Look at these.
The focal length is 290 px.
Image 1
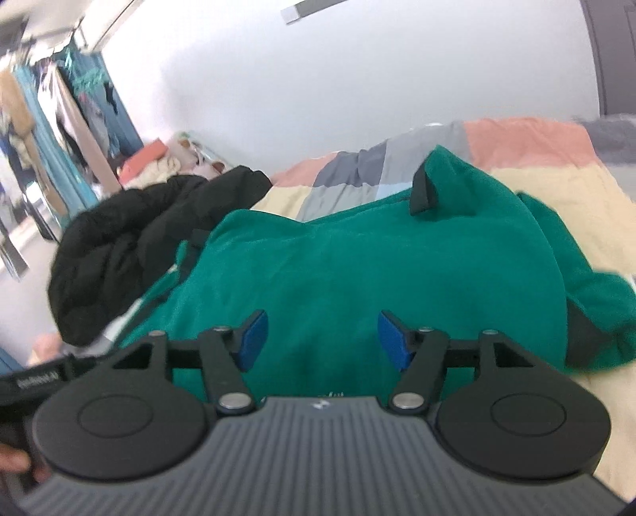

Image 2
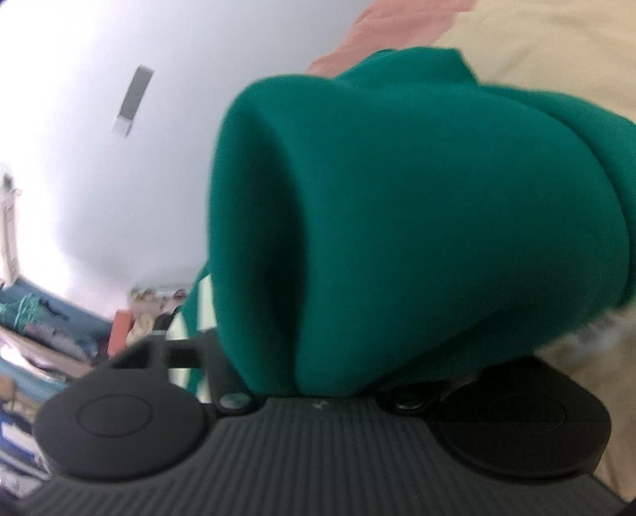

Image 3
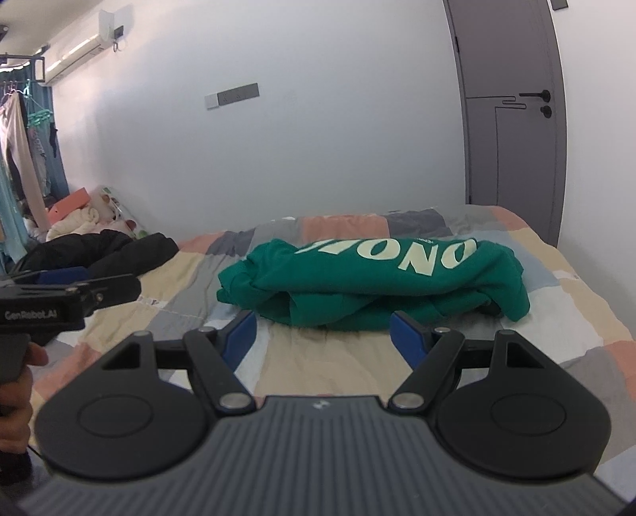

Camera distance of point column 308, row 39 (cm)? approximately 145 cm
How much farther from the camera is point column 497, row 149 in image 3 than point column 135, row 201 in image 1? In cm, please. 62 cm
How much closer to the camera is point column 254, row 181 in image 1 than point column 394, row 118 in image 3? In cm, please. 95 cm
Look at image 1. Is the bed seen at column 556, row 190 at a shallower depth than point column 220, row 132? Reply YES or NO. YES
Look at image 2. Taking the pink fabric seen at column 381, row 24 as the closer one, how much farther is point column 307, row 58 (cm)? approximately 93 cm
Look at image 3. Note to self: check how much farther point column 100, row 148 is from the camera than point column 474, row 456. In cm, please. approximately 159 cm
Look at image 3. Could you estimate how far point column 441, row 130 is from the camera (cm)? approximately 167 cm
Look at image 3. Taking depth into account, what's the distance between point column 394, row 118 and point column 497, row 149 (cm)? approximately 66 cm
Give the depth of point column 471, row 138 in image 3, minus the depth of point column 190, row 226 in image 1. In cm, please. 98 cm
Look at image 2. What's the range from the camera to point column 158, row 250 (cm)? approximately 157 cm
